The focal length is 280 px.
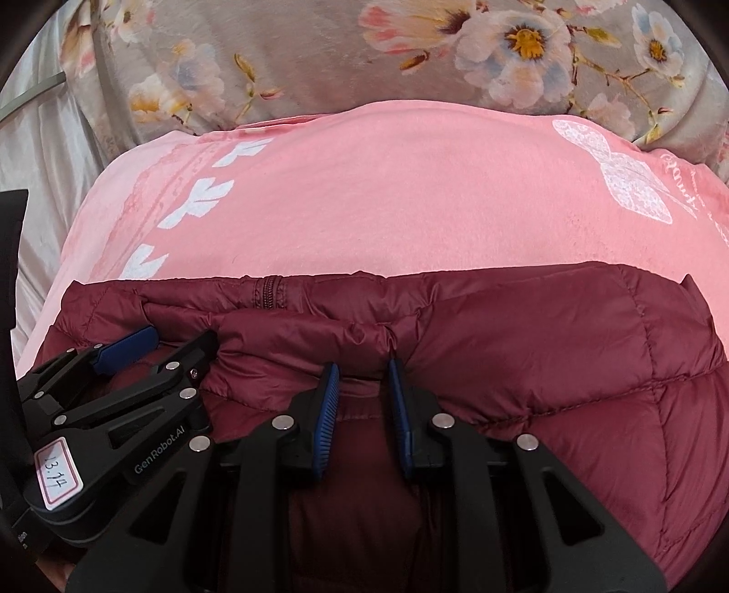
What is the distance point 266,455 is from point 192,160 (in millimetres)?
521

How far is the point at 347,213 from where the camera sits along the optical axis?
241mm

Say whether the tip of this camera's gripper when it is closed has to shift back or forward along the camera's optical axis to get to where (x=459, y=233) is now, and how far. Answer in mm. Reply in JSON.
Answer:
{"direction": "forward", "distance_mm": 69}

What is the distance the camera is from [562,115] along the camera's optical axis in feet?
1.075

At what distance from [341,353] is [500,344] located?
0.224 feet

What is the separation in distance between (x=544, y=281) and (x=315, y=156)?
0.317 meters

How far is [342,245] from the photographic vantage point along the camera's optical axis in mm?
213

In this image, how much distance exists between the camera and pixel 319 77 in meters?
0.364

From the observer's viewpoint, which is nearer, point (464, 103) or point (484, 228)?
point (484, 228)

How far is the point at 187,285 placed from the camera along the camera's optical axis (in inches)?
6.08

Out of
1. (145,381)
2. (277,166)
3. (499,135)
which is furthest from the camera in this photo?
(277,166)

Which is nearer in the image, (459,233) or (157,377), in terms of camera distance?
(157,377)

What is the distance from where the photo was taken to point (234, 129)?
1.515ft

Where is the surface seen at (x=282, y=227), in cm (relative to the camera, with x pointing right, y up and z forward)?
(-7.5, 6.3, 24.5)

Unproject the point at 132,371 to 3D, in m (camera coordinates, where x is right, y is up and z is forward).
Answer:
(-0.149, -0.049, 0.130)

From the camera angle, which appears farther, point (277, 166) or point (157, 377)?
point (277, 166)

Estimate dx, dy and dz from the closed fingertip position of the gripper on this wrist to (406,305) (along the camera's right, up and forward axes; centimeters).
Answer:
(2.0, 3.2, 0.6)

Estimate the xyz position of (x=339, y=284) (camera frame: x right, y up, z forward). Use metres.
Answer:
(-0.012, 0.005, 0.139)

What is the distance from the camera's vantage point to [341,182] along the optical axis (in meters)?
0.277

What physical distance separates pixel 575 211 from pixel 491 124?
206mm

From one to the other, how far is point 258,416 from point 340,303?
2.61 inches

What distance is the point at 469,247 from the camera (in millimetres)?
188

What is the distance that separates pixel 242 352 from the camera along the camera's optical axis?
12.8 cm

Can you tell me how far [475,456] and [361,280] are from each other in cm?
9.8

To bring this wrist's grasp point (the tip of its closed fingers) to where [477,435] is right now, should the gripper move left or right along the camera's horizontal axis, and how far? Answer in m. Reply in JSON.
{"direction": "right", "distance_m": 0.032}

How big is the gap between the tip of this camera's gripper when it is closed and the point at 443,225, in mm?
134

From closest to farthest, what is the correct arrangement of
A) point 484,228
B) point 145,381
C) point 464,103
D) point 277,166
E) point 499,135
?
point 145,381, point 484,228, point 499,135, point 277,166, point 464,103
